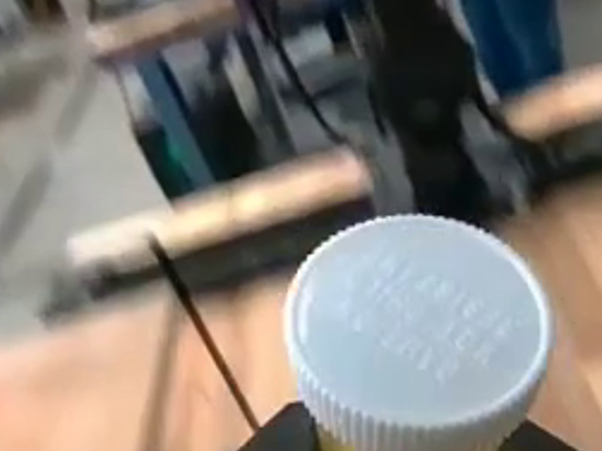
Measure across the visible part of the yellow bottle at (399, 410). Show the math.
Physical size ≈ 2.3 cm
Opposite edges: (317, 428), (542, 380)
Size in pixels = √((542 − 317)² + (428 − 380)²) = 230 px
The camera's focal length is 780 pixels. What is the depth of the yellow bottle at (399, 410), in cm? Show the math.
Depth = focal length × physical size ÷ size in pixels = 780 × 2.3 ÷ 230 = 7.8 cm
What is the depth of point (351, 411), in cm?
7.3
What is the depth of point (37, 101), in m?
4.25
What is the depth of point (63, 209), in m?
3.05
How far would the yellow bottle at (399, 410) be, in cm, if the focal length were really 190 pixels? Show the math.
Depth = focal length × physical size ÷ size in pixels = 190 × 2.3 ÷ 230 = 1.9 cm
